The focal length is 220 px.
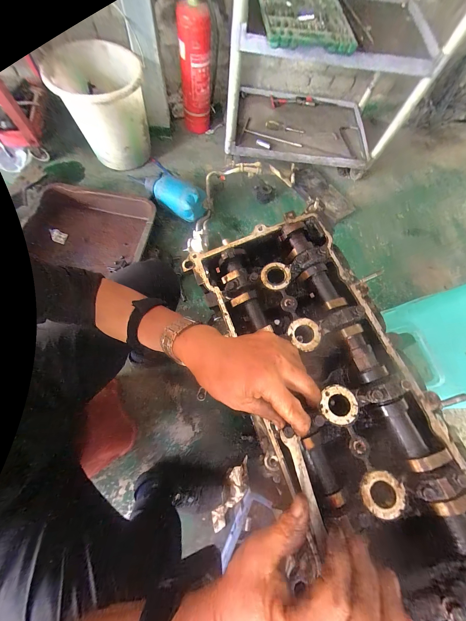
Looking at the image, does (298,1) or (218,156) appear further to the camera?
(218,156)

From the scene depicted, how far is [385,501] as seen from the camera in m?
0.22

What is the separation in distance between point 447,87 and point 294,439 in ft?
5.57

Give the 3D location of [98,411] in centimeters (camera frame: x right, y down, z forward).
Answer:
(-40.4, 30.2, 67.0)

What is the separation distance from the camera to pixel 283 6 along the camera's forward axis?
694mm

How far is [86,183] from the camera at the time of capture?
0.99m

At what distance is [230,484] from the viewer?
624 millimetres

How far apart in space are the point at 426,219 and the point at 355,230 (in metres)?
0.34

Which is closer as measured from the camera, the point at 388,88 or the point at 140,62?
the point at 140,62

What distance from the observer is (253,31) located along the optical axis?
644 millimetres

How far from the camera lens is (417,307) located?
28.81 inches

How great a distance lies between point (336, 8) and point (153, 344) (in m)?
1.14

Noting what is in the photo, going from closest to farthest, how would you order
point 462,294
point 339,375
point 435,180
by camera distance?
point 339,375 → point 462,294 → point 435,180

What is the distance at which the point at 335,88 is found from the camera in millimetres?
1178

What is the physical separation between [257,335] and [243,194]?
102.6cm

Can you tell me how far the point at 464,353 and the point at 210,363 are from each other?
771 mm

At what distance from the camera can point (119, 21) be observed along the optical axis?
783 mm

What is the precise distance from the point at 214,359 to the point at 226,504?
0.63 m

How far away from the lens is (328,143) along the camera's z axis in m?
1.01

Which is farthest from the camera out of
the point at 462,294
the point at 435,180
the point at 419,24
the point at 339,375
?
the point at 435,180

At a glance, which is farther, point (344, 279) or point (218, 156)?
point (218, 156)

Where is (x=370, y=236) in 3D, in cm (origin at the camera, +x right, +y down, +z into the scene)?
(65.5, -35.4, 106.6)

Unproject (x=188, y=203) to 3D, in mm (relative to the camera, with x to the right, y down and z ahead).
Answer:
(-170, -404, 846)
